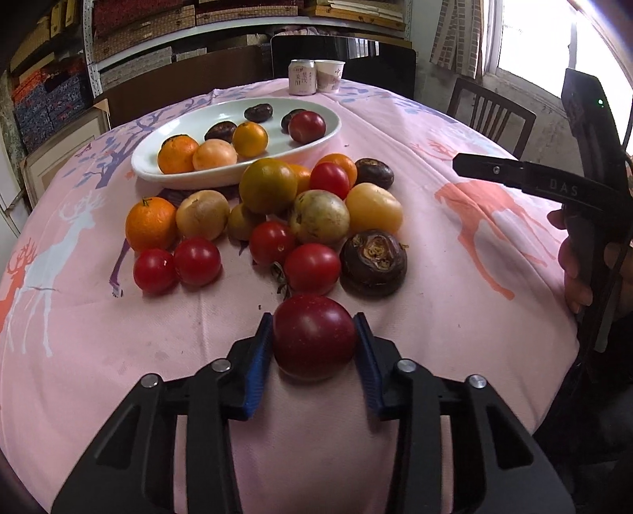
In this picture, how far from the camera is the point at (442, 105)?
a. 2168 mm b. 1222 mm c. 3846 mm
b
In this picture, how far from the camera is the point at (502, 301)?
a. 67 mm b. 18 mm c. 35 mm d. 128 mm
d
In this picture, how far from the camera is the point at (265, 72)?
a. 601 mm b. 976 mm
b
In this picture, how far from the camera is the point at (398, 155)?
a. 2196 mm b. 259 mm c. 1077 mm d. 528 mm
b
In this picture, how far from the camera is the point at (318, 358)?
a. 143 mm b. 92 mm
b
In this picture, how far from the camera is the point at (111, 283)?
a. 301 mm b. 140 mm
b
